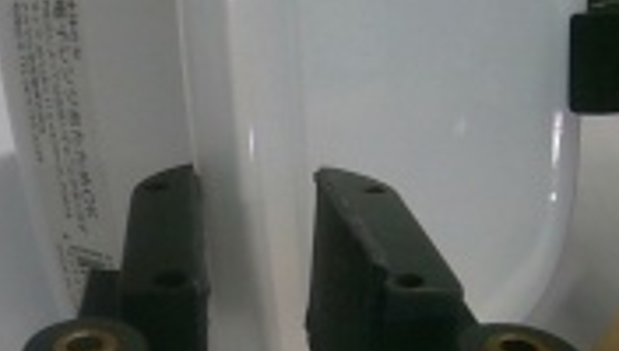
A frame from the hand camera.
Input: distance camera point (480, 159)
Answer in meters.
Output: Close to 0.18 meters.
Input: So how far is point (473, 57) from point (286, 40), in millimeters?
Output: Approximately 75 millimeters.
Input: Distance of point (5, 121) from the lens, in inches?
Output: Depth: 7 inches.
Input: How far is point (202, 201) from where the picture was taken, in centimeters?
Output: Its depth is about 10 centimeters.
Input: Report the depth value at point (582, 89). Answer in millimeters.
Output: 193 millimeters, roughly.
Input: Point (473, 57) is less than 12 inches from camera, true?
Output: yes
